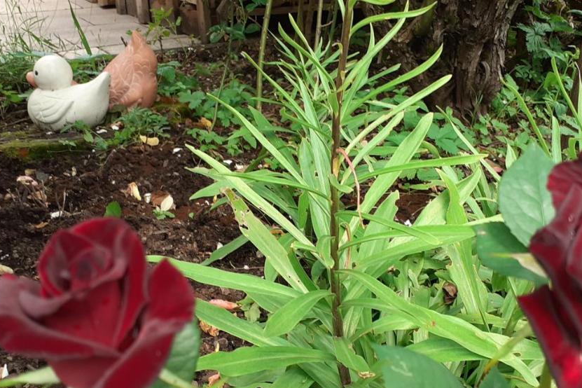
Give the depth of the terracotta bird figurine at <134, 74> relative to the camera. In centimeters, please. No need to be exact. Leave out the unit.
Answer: 172
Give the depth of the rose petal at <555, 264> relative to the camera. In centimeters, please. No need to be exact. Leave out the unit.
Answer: 25
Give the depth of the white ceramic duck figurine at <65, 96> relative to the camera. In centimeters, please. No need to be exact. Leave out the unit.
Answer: 159
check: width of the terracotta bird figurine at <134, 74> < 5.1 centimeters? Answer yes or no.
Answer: No.
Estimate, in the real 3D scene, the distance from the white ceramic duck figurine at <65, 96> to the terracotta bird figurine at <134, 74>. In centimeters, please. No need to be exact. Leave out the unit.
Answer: 20
